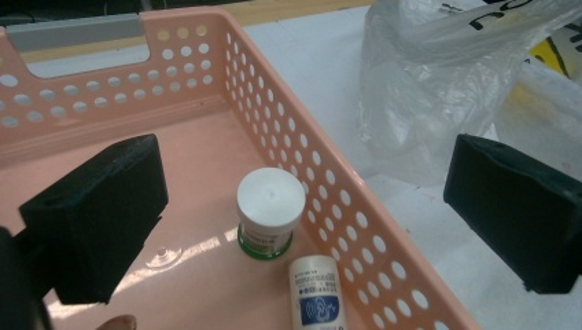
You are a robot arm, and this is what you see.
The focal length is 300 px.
depth to the white-capped jar at (271, 212):
0.166 metres
farther one between point (544, 191) and the small bottle at (316, 296):
the small bottle at (316, 296)
measured depth of point (124, 245):
0.066 metres
depth at point (319, 282):
0.170 metres
point (110, 125) distance from lens:
0.252 metres
sensor-to-point (131, 151) distance:
0.073 metres
camera-to-point (99, 61) distance:
0.303 metres
